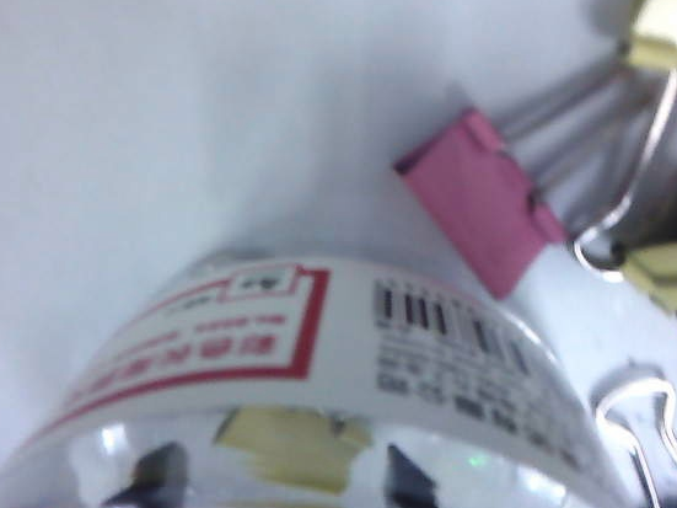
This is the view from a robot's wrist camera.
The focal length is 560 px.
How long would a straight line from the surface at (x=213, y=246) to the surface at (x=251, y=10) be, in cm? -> 4.0
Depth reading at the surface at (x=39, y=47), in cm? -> 8.9
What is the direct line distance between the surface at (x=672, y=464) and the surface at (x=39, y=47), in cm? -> 13.6
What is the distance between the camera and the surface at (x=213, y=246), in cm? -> 10.0
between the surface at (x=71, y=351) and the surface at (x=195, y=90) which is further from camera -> surface at (x=71, y=351)
